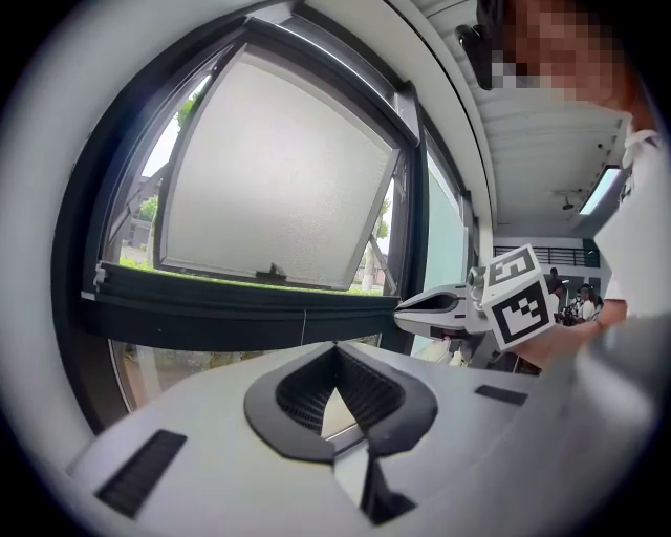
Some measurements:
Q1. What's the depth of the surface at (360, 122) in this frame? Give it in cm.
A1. 52.9 cm

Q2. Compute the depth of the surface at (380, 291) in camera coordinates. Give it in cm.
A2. 70.1 cm

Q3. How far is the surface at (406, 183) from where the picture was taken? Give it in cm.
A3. 62.7 cm

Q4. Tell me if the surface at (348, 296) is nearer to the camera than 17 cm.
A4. no

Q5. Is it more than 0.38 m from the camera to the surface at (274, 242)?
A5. yes

